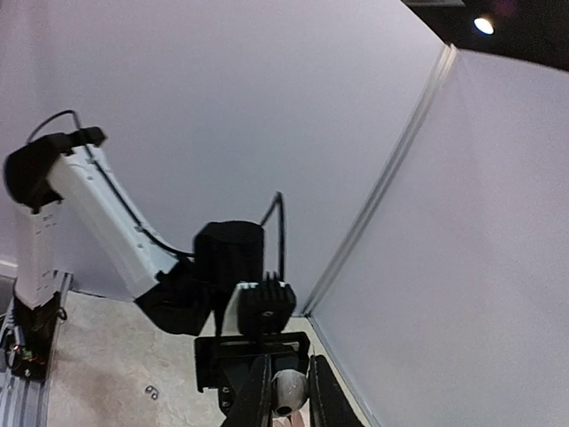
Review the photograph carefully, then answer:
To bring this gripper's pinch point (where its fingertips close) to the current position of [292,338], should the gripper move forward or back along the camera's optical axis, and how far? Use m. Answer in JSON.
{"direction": "forward", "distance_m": 0.155}

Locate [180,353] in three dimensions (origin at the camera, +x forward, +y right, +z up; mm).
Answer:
(604, -235, -316)

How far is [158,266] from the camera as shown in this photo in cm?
30.5

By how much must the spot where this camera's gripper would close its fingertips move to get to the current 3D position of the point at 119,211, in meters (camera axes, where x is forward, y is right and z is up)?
(0.203, -0.182, 0.054)

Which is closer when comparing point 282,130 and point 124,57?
point 124,57

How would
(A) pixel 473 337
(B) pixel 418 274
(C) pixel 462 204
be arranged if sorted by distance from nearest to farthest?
1. (A) pixel 473 337
2. (C) pixel 462 204
3. (B) pixel 418 274

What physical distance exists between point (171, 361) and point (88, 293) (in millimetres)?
287

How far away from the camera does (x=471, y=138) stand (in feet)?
2.02

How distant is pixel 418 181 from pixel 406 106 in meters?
0.21

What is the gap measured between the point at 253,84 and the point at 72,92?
36.7 cm

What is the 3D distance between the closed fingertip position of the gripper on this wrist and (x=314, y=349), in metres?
0.78

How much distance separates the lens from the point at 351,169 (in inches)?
30.63

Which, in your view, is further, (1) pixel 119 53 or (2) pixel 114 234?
(1) pixel 119 53

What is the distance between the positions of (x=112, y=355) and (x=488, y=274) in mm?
794

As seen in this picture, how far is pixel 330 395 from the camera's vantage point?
6.7 cm

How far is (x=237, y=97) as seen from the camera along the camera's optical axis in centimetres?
58.2

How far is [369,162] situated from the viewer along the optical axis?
2.583 feet

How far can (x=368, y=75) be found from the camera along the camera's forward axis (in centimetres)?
65.9

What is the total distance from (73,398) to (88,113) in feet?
1.75

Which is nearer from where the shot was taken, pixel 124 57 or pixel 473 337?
pixel 124 57

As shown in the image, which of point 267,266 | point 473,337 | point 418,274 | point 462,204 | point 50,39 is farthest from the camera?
point 267,266

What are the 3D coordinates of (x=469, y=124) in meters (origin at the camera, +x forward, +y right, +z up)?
(0.626, 0.449, 0.216)

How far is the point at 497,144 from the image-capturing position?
556mm

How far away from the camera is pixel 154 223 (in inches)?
25.50

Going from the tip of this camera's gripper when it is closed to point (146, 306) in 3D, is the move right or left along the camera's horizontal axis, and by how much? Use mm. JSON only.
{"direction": "left", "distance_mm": 156}

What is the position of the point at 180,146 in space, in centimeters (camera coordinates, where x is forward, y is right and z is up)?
(58.8, -21.5, 13.6)

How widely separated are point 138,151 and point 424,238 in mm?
677
